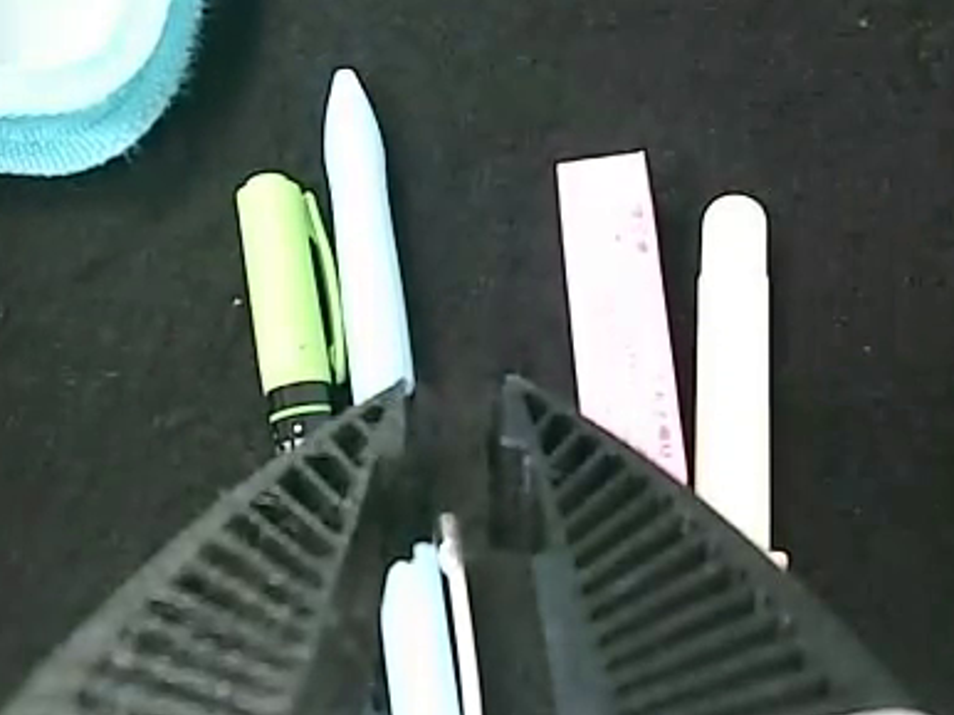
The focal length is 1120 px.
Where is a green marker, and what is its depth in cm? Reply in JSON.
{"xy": [292, 315], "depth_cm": 19.8}
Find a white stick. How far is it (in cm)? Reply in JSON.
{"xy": [732, 364], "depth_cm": 19.5}
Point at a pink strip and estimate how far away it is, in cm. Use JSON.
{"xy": [616, 315], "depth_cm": 19.5}
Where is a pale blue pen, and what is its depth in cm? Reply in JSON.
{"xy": [369, 223], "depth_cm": 20.4}
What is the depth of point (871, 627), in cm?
18.2
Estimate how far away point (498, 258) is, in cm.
20.9
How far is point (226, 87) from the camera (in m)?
0.228
